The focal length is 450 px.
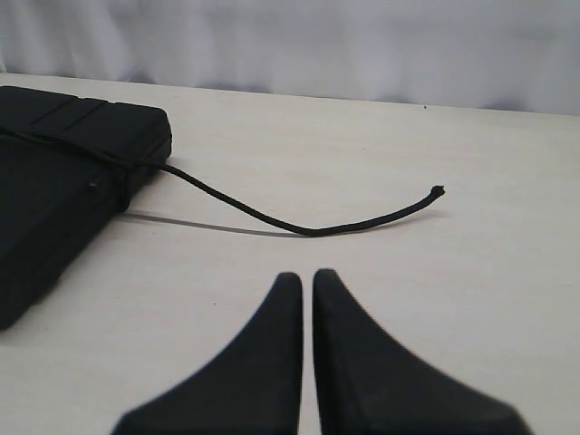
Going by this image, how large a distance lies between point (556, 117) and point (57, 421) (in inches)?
29.12

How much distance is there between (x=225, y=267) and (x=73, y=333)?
0.125 meters

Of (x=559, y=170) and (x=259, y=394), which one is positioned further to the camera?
(x=559, y=170)

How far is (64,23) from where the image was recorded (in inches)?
28.53

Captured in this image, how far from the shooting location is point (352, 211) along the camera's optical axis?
1.528 feet

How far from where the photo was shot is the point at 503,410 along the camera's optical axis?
54mm

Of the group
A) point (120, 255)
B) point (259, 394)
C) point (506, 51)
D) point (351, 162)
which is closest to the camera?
point (259, 394)

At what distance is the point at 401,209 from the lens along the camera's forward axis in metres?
0.463

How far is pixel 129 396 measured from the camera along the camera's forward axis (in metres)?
0.293

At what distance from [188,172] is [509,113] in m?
0.499

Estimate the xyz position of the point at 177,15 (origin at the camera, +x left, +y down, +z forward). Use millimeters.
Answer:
(174, -284, 696)

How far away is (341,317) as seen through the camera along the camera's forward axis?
0.289 feet

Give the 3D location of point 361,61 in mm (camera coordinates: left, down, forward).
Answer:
(-111, -215, 698)

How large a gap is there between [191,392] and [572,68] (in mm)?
756

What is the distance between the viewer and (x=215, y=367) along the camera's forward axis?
0.071m

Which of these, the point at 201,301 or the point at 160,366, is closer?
the point at 160,366

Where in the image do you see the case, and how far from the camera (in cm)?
[54,181], 38.8 cm

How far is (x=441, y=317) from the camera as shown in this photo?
13.92 inches
